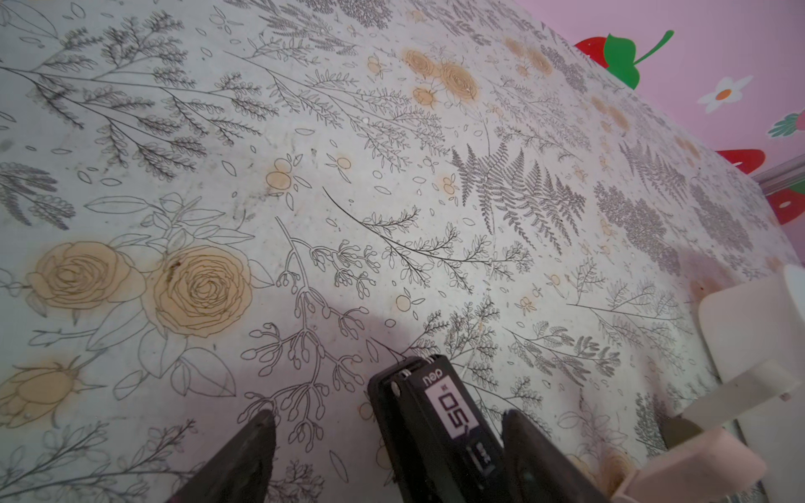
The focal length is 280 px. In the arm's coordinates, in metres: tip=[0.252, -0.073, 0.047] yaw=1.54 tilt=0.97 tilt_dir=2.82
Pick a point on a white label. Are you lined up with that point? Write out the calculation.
White label: pixel (457, 416)
Going straight down, the gripper lands at: (353, 421)
Error right in the picture ~ 0.029 m
Error up in the picture ~ 0.002 m
Picture right, in the arm's axes = (cos(yaw), sin(yaw)) = (cos(1.54), sin(1.54)) = (0.031, 1.000)
Picture up, in the arm's axes = (-sin(yaw), cos(yaw)) = (-1.000, 0.031)
Move = error right * picture right + error up * picture up = 0.029 * (0.031, 1.000) + 0.002 * (-1.000, 0.031) = (-0.001, 0.029) m
Target = tip + move = (0.252, -0.073) + (-0.001, 0.029) = (0.251, -0.044) m
Distance to move = sqrt((-0.001)**2 + 0.029**2) = 0.029 m
Lined up (within 0.02 m)? 0.029 >= 0.02, so no
